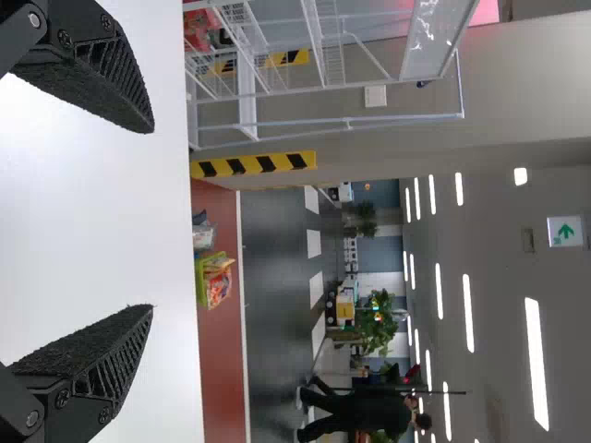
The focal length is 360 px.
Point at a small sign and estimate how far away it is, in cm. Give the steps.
Position in the image: (565, 230)
Edges: (564, 216), (567, 246)
Size in the image = √((567 - 564)² + (246 - 216)²) = 30 px
Real size ≈ 22.7 cm
Distance from the camera = focal length × real size / size in the image = 360 × 22.7 / 30 = 272.4 cm
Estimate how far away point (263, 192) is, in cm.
397.3
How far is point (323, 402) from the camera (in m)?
5.02
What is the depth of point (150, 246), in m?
0.43
